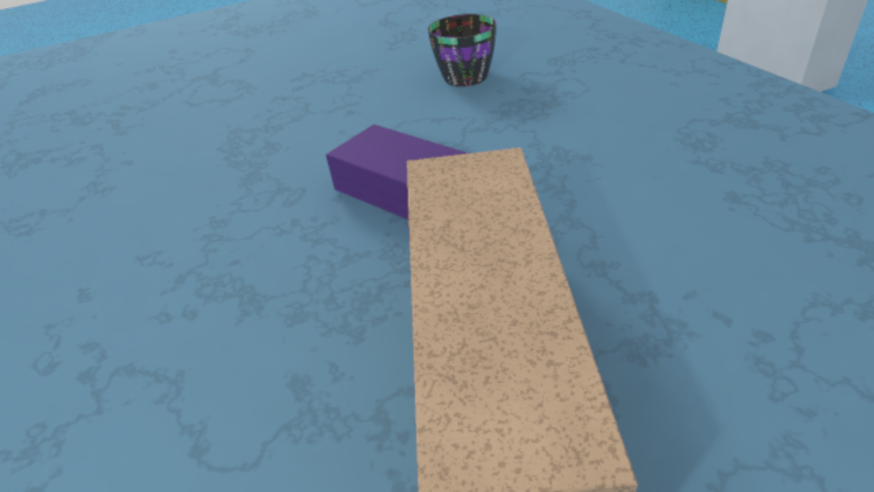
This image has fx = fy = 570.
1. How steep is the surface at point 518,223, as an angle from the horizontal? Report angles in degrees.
0
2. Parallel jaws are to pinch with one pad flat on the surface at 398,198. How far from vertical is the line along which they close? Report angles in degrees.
90
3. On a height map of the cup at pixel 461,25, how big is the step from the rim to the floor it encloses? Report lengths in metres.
0.053
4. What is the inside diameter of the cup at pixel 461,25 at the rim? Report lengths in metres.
0.074
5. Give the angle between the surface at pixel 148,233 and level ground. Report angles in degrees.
0
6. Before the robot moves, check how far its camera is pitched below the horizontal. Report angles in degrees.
39
